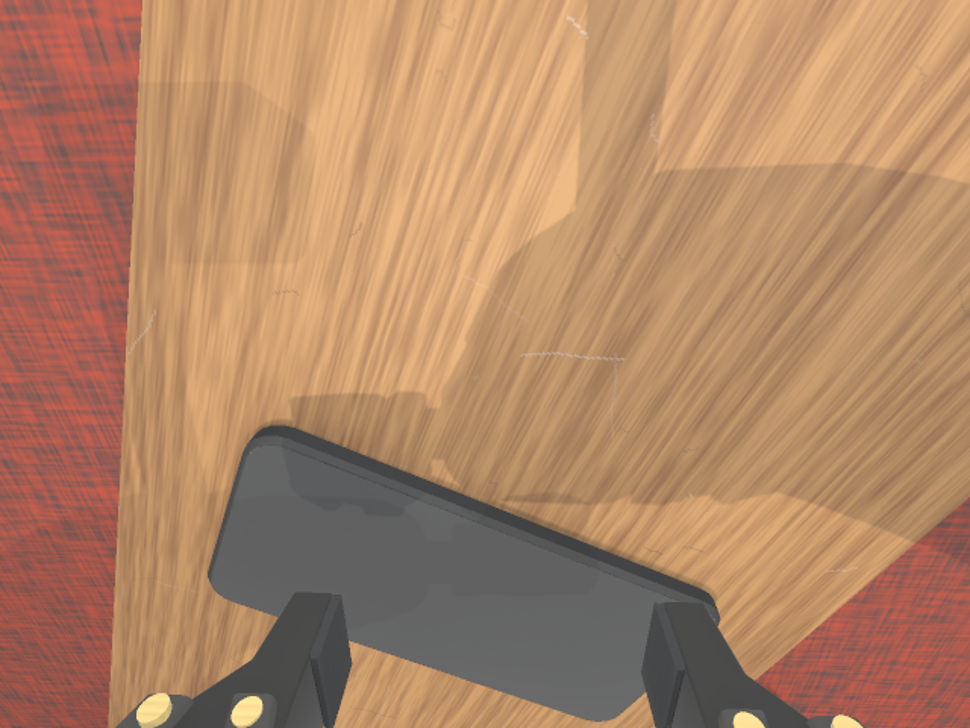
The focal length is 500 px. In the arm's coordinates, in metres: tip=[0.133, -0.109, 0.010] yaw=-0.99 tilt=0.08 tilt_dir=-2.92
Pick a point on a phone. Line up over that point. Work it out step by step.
Phone: at (440, 575)
Where the gripper would land: (502, 485)
Offset right in the image ~ -0.018 m
Offset up in the image ~ -0.030 m
Image right, in the arm's axes = (cos(yaw), sin(yaw)) = (cos(-0.99), sin(-0.99)) = (0.549, -0.836)
Image up, in the arm's axes = (-sin(yaw), cos(yaw)) = (0.836, 0.549)
Move = offset right * image right + offset up * image up = -0.018 * (0.549, -0.836) + (-0.030) * (0.836, 0.549) = (-0.035, -0.001) m
Goal = tip + move = (0.133, -0.109) + (-0.035, -0.001) = (0.098, -0.110) m
Length of the move = sqrt((-0.035)**2 + (-0.001)**2) = 0.035 m
Lined up to begin with (within 0.02 m)? 0.035 >= 0.02, so no
